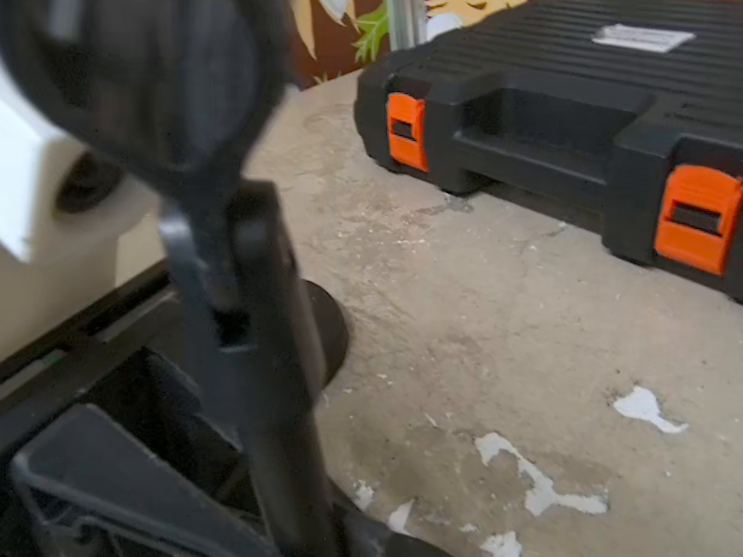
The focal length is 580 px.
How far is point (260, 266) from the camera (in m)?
0.09
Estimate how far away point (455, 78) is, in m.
0.41
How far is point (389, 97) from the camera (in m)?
0.44
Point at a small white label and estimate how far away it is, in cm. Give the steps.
Location: (646, 39)
Opposite edges: (597, 33), (682, 43)
Size in the image = sqrt((682 - 597)^2 + (43 - 33)^2) = 86 px
True size ≈ 6.3 cm
Distance = focal length * true size / size in the image = 580 * 6.3 / 86 = 42.5 cm
